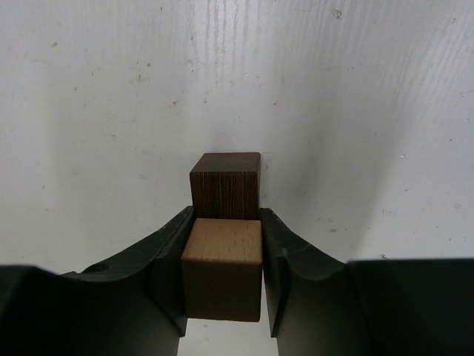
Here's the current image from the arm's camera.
Prompt: Can the hand, opened 0.5 inches, get around the dark brown block? Write 1 for yes and 0 for no.
Response: 0

Prompt: If you stretched a string from the dark brown block located at (x=225, y=185) straight to the pale tan cube located at (x=222, y=268), how long would it be? [inches]
Response: Roughly 1.4 inches

Prompt: Work out how far the pale tan cube is from the camera's viewpoint. [inches]
Response: Roughly 4.1 inches

